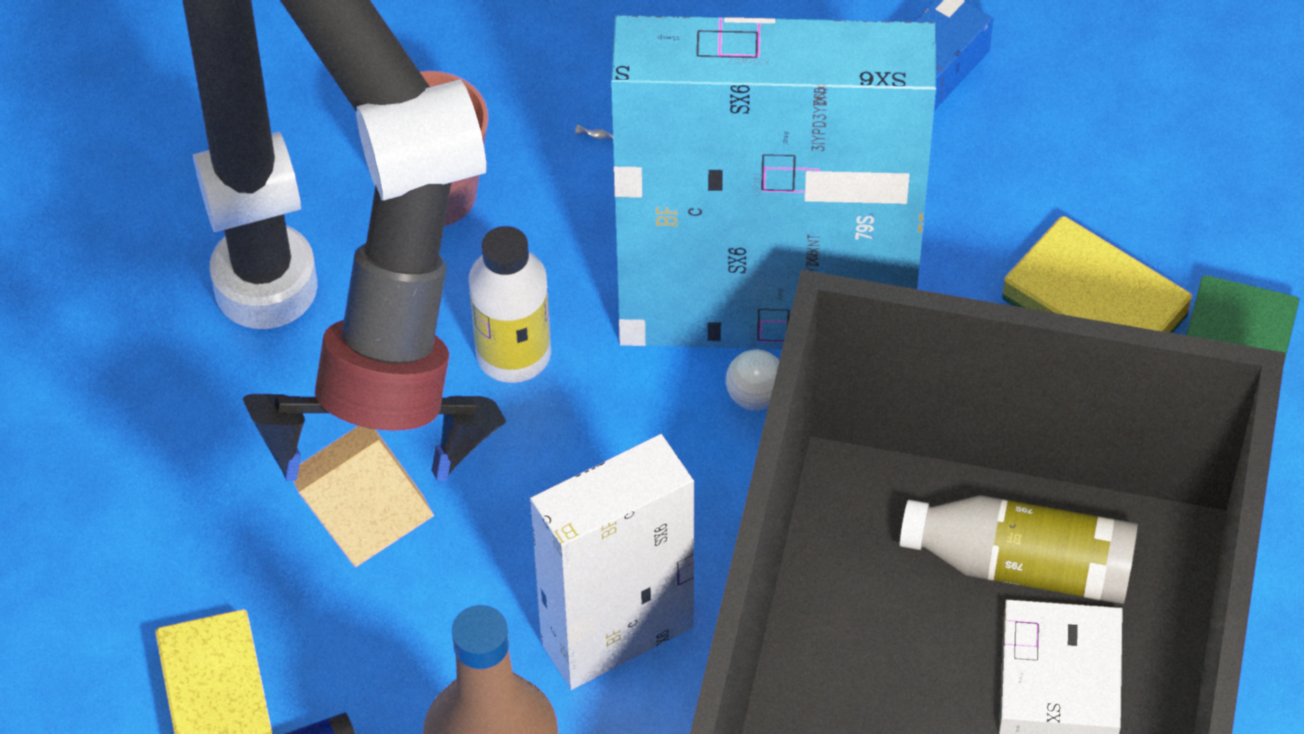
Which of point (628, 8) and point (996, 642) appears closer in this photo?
point (996, 642)

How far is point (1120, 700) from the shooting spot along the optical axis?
2.096m

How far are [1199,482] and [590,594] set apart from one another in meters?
0.413

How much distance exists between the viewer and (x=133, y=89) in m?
2.410

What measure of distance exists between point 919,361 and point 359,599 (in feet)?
1.273

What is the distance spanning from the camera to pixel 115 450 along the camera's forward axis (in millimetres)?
2240

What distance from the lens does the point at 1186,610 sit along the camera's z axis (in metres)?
2.160

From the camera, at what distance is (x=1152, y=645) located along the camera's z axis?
2146 mm

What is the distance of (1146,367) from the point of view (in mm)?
2090

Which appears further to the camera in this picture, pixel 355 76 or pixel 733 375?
pixel 733 375

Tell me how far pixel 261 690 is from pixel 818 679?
0.348 m

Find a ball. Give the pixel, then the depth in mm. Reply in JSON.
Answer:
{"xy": [752, 379], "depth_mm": 2222}

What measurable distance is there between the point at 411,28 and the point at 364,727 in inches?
22.21

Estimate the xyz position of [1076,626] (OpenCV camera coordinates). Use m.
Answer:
(0.265, 0.162, 2.125)

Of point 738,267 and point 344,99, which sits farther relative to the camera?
point 344,99

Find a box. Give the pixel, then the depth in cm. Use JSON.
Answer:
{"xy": [1060, 669], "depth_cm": 210.8}

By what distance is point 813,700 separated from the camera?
83.73 inches

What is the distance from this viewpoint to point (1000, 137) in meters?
2.378

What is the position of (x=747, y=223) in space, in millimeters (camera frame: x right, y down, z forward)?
(61, -92, 2162)
